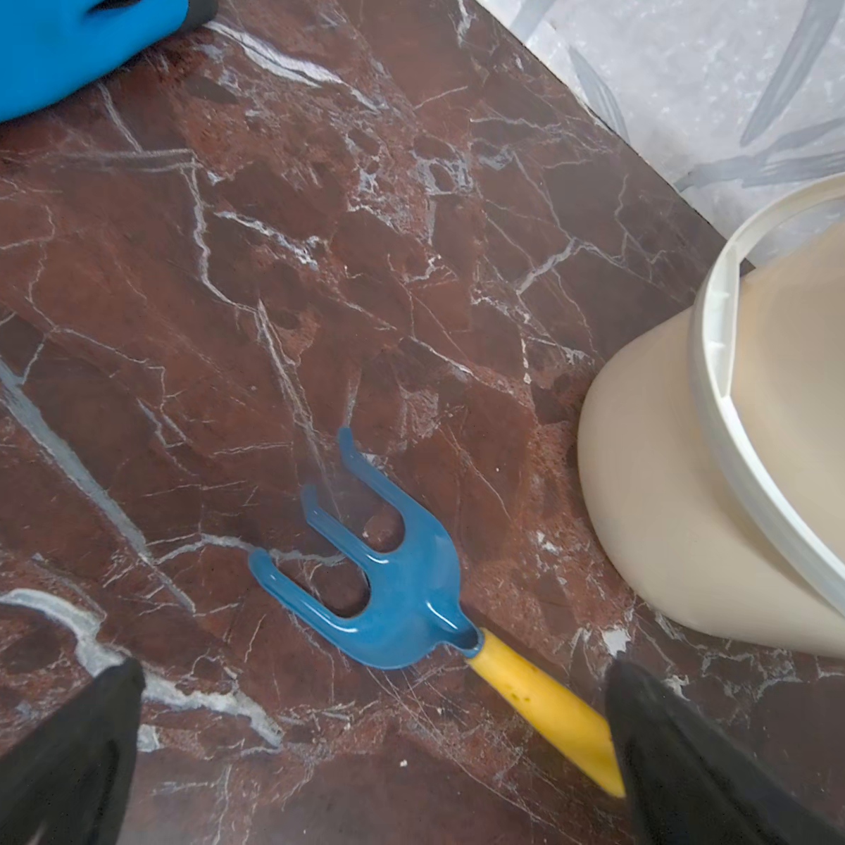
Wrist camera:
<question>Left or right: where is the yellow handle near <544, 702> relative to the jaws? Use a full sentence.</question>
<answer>Compared with the jaws, the yellow handle near <544, 702> is off to the right.</answer>
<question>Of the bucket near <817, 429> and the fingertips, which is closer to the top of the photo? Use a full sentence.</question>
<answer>The bucket near <817, 429> is closer to the top edge than the fingertips.</answer>
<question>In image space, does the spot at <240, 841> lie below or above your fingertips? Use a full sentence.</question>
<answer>The spot at <240, 841> appears below the fingertips in the image.</answer>
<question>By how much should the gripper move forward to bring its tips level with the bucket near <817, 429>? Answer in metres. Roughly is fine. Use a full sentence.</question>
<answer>The bucket near <817, 429> lies ahead of the gripper tips, along the gripper axis, by 0.09 m.</answer>
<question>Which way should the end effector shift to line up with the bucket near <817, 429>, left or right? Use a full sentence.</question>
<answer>To line up with the bucket near <817, 429>, the gripper must shift right.</answer>
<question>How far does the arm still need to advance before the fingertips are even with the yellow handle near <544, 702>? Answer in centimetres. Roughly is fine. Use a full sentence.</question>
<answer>Projected onto the approach axis, the distance from the fingertips to the yellow handle near <544, 702> comes to 8 cm.</answer>
